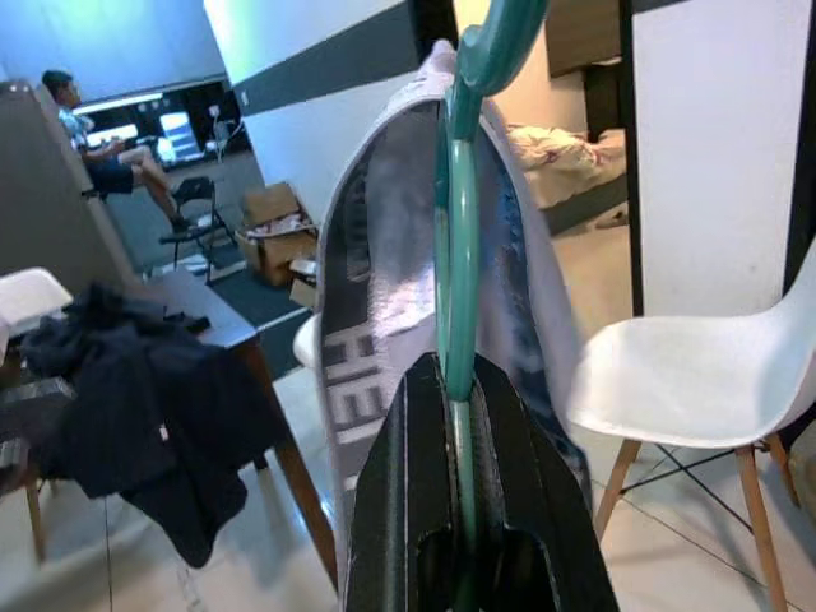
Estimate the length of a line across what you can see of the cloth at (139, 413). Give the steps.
Physical size ≈ 37.1 cm
Endpoints: (23, 344), (236, 472)
Apparent size = √((236 - 23)² + (472 - 344)²) = 249 px
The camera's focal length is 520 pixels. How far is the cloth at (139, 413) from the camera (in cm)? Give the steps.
Depth = focal length · physical size / apparent size = 520 · 37.1 / 249 = 77.5 cm
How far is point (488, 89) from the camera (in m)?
0.077
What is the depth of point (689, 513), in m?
1.055
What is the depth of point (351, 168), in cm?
17.6
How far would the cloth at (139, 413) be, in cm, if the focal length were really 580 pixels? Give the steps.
Depth = focal length · physical size / apparent size = 580 · 37.1 / 249 = 86.4 cm
